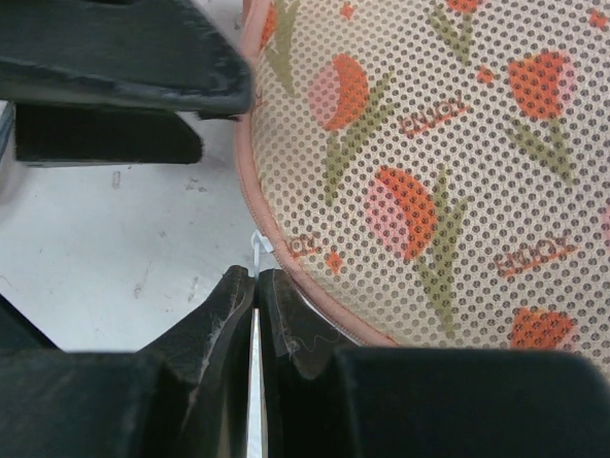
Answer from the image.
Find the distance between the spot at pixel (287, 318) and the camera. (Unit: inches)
I'd say 4 inches.

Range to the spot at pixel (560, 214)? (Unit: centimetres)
It's 15 centimetres away.

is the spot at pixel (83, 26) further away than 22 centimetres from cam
nope

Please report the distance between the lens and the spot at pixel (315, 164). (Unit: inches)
The depth is 6 inches.

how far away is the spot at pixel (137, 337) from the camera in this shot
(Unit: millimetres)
Looks like 246 millimetres.

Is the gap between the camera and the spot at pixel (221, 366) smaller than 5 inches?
yep

